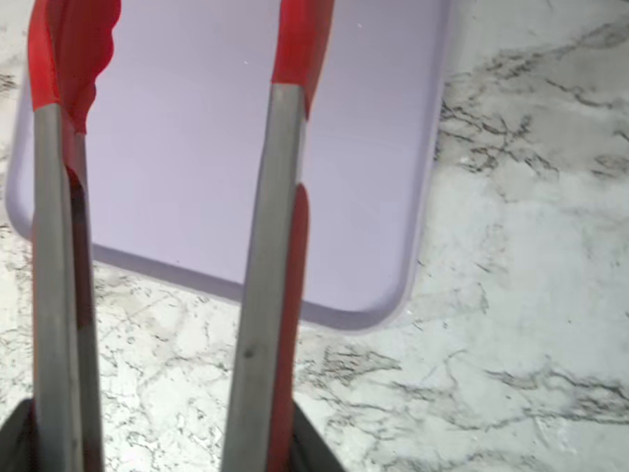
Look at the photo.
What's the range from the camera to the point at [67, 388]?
Roughly 74 millimeters.
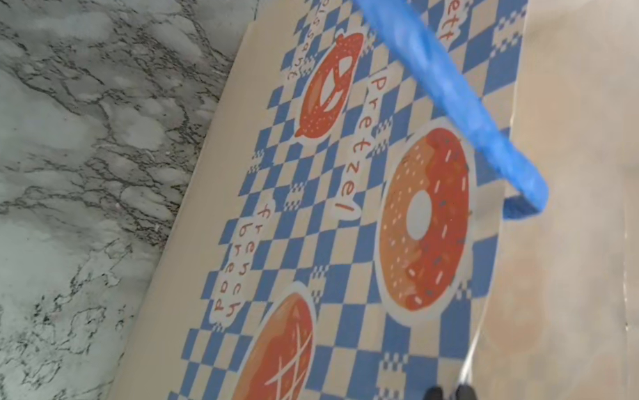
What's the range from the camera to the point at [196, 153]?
Roughly 341 millimeters.
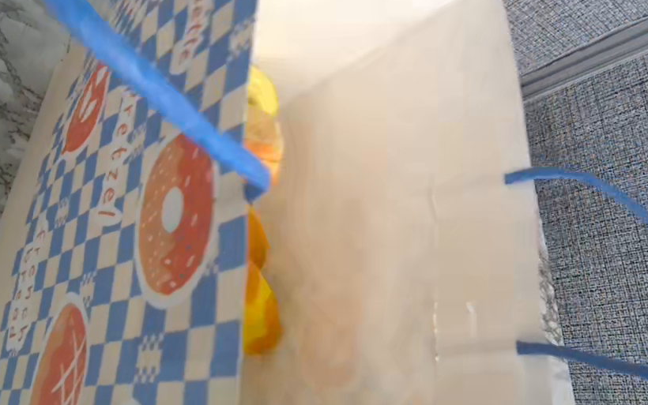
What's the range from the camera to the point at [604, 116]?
Roughly 904 millimeters.
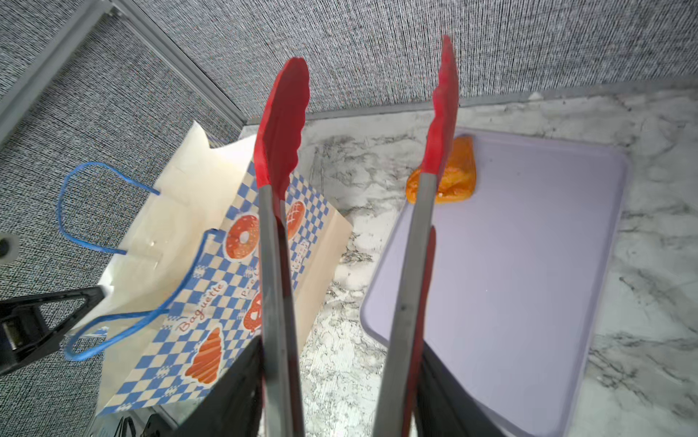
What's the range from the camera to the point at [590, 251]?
Roughly 322 millimeters.
